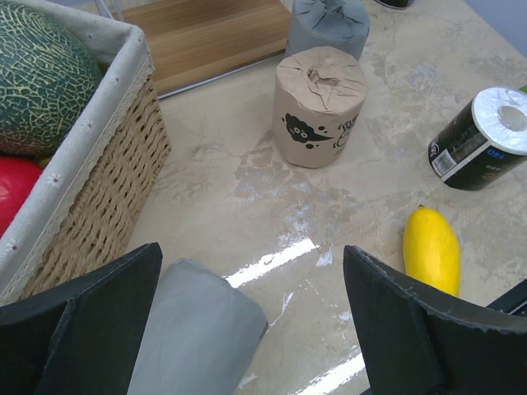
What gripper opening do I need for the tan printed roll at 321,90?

about 100 millimetres

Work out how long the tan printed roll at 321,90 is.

about 147 millimetres

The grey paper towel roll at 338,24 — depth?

about 403 millimetres

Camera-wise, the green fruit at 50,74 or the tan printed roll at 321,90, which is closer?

the green fruit

